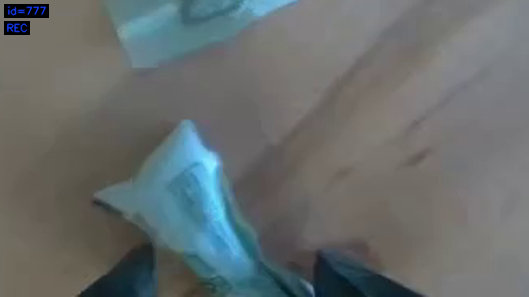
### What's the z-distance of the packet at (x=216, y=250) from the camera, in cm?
Roughly 10.0 cm.

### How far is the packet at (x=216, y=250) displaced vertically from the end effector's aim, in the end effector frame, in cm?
0.8 cm up.

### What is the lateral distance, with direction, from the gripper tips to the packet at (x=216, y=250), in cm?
0.6 cm left.

